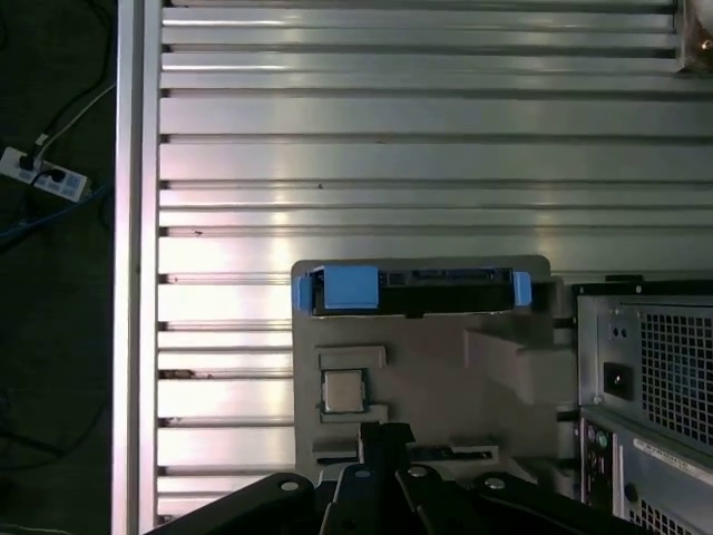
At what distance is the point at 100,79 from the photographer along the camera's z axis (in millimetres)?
1227

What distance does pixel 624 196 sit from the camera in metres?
0.384

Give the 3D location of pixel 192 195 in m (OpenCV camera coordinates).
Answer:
(-0.138, -0.066, 0.376)

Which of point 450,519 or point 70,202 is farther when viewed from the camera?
point 70,202

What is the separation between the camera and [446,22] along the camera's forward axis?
0.387m

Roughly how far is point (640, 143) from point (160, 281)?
1.428 ft

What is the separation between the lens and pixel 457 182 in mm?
383

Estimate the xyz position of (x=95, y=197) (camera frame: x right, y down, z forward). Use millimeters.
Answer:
(-712, -206, 1206)

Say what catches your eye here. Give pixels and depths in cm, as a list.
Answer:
- disk (436, 278): 22.1 cm
- holder (491, 368): 30.5 cm
- chip (341, 390): 35.3 cm

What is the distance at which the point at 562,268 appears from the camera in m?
0.380

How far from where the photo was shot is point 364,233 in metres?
0.378

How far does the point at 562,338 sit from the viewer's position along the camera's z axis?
378 millimetres

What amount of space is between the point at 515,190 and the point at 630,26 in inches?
7.25

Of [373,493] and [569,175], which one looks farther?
[569,175]

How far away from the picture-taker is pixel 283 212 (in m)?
0.377

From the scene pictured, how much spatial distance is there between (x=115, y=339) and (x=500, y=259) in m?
0.330

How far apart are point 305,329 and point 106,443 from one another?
1113mm

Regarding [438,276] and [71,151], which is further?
[71,151]
